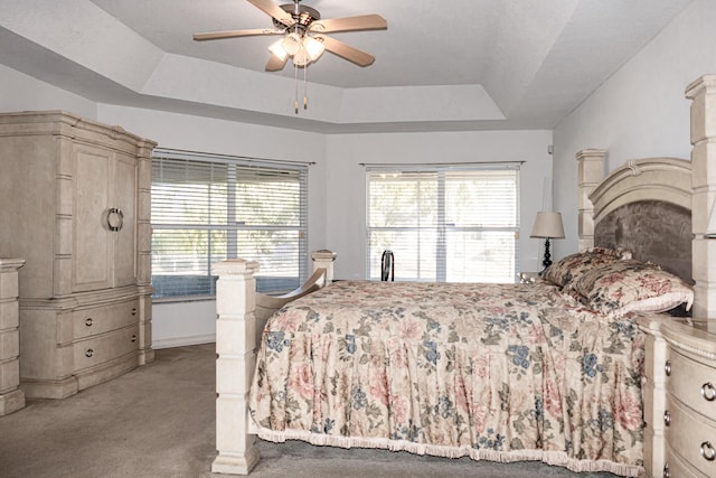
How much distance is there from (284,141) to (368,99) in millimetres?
1086

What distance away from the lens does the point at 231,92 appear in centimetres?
460

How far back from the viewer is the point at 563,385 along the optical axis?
207cm

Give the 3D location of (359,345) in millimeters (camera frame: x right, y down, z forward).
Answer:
(8, 480, 2180)

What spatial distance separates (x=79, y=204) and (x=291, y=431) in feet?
7.94

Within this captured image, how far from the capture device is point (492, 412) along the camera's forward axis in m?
2.12

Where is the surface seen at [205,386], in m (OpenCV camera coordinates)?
(-1.13, 1.09, 3.58)

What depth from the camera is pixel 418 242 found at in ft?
18.5

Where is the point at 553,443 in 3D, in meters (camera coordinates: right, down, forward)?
(0.84, 0.88, 2.07)

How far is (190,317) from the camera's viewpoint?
16.3ft

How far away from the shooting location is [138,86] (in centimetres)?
415

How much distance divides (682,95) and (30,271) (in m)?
4.19

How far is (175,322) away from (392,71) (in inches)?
129

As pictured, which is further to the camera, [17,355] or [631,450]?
[17,355]

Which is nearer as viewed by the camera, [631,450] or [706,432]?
[706,432]

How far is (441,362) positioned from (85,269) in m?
2.76

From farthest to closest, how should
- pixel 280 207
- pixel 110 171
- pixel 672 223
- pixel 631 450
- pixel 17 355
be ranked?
pixel 280 207, pixel 110 171, pixel 17 355, pixel 672 223, pixel 631 450

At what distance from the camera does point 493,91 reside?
182 inches

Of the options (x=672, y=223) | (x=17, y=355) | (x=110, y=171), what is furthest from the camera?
(x=110, y=171)

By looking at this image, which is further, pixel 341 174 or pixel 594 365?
pixel 341 174

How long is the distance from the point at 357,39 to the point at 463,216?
2.47 meters

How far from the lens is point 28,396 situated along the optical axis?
331cm

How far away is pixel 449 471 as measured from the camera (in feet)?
7.43
